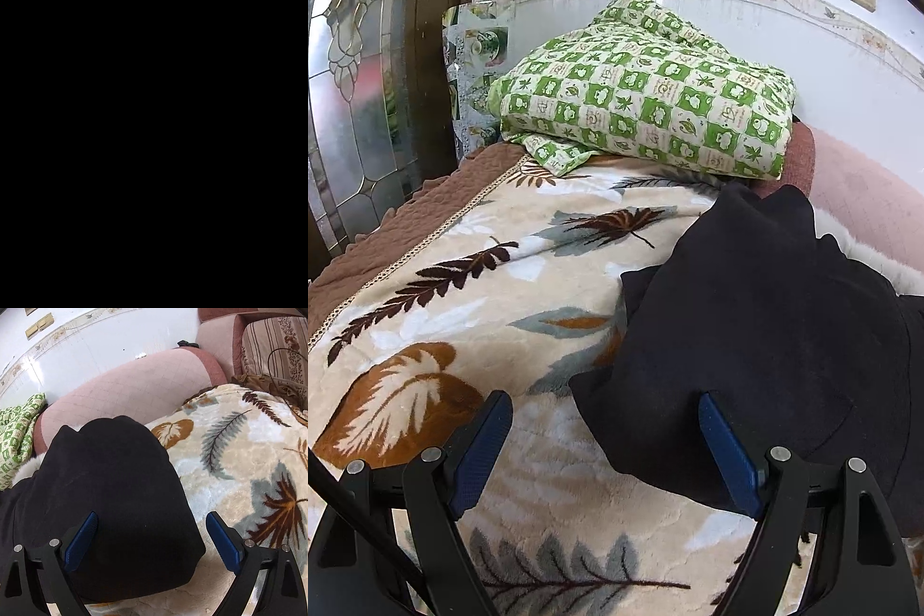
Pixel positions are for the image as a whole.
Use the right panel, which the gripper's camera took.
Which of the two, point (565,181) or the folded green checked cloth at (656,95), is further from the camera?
point (565,181)
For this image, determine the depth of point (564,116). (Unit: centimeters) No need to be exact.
38 cm
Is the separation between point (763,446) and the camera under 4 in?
yes
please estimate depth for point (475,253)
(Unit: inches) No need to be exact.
12 in
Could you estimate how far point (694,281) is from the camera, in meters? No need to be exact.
0.16 m
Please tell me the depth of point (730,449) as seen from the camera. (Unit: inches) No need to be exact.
3 in
